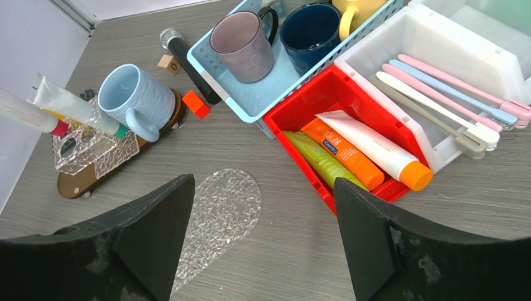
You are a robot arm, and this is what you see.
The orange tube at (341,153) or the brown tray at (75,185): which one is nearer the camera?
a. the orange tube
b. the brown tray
a. the orange tube
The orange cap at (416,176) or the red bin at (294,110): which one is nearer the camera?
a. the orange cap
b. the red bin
a. the orange cap
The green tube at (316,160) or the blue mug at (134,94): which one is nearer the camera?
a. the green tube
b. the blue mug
a. the green tube
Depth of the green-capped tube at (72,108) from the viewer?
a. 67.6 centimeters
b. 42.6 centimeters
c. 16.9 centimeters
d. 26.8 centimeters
b. 42.6 centimeters
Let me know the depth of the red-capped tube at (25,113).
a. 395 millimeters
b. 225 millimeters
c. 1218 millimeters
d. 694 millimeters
a. 395 millimeters
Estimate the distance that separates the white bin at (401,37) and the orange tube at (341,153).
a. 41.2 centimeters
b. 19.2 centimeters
b. 19.2 centimeters
